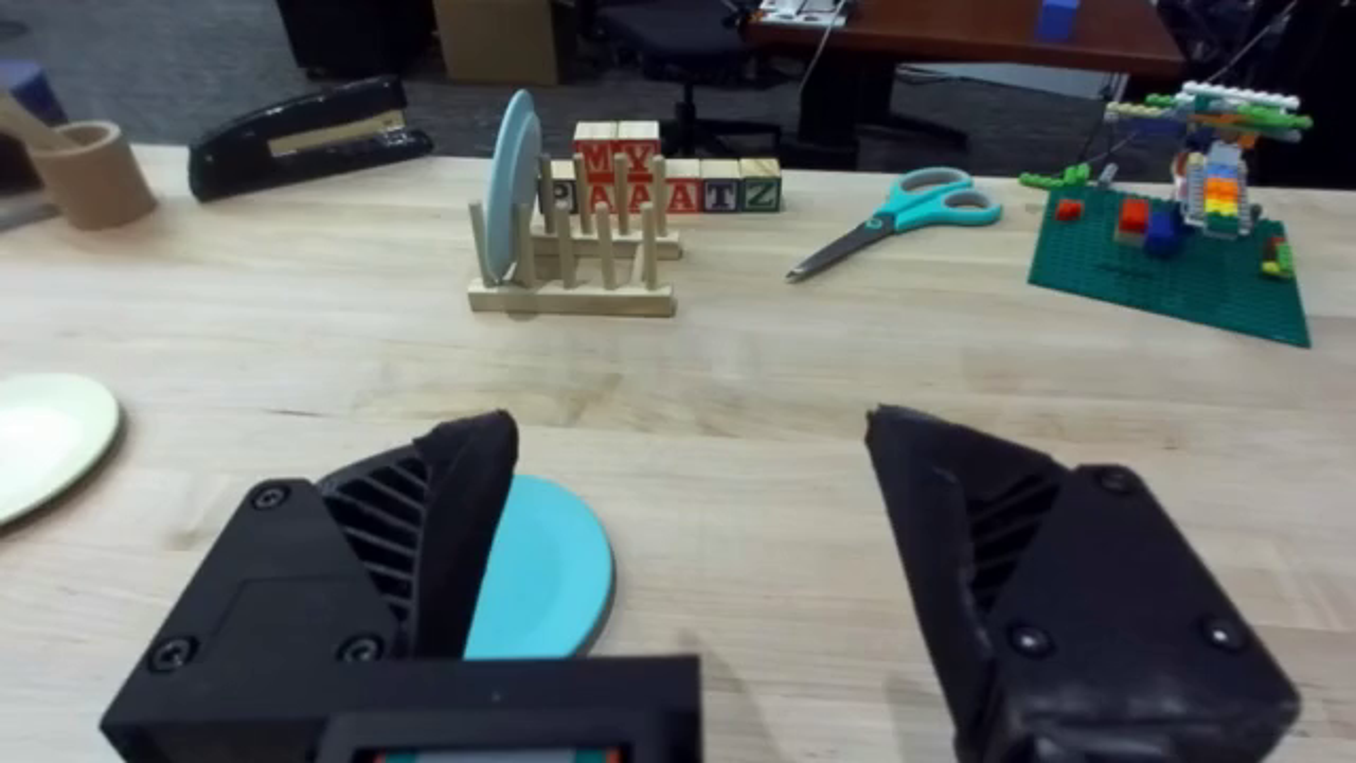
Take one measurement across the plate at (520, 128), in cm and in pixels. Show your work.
Physical size ≈ 10.9 cm
Edge pixels: (498, 278), (526, 91)
Size in pixels = √((526 - 498)² + (278 - 91)²) = 189 px
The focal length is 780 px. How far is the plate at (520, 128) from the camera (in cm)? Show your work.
Depth = focal length · physical size / size in pixels = 780 · 10.9 / 189 = 45.0 cm
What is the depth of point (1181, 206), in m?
0.518
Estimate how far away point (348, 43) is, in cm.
290.9
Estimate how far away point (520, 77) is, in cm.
306.2
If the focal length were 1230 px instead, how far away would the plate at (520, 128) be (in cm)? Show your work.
Depth = focal length · physical size / size in pixels = 1230 · 10.9 / 189 = 70.9 cm
